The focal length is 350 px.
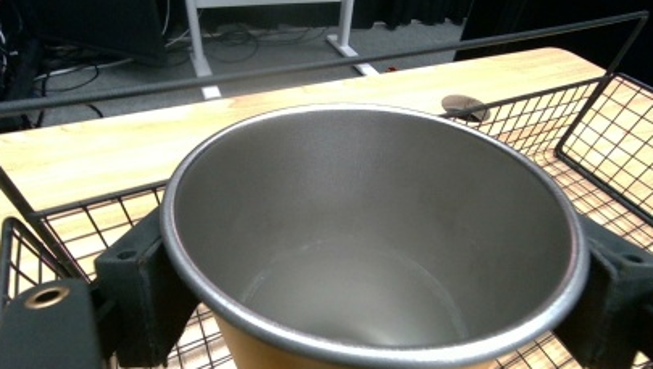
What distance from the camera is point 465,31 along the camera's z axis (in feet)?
4.382

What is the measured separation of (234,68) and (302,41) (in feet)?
1.512

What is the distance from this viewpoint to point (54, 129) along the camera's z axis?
27.2cm

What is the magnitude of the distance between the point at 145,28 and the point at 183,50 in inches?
15.97

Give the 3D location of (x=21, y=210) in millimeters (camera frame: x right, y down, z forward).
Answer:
(-108, 9, 121)

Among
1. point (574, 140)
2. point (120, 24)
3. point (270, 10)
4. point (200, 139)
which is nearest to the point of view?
point (200, 139)

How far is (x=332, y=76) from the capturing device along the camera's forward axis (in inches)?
66.26

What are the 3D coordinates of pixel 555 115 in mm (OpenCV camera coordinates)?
(237, -72, 364)

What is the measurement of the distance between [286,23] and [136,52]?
91.2 cm

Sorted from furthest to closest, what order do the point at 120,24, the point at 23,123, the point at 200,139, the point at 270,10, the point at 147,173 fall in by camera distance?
the point at 270,10 → the point at 120,24 → the point at 23,123 → the point at 200,139 → the point at 147,173

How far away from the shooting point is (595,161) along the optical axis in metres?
0.311

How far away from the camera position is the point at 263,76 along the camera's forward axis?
133 millimetres

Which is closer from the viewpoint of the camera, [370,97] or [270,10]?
[370,97]

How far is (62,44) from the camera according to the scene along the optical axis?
1535 mm

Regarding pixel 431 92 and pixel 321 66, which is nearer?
pixel 321 66

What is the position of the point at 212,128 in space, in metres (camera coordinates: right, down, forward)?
(-0.096, -0.047, 0.292)

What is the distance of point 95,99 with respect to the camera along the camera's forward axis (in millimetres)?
110

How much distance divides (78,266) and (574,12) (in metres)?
1.458

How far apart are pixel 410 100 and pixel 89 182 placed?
285mm

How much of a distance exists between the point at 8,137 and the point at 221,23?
1.844 meters

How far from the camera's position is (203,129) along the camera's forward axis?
0.290 meters

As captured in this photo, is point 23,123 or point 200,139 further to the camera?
point 23,123

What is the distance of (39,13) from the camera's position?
1375 millimetres
